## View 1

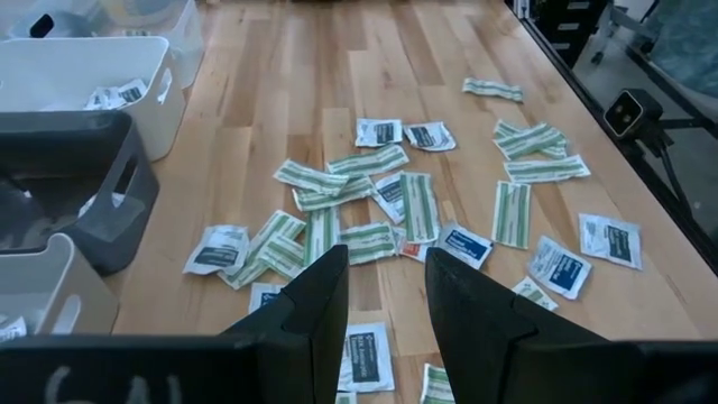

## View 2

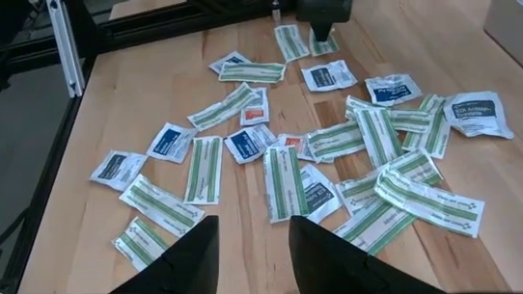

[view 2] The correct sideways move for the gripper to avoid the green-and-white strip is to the left.
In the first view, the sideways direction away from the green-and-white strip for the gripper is left.
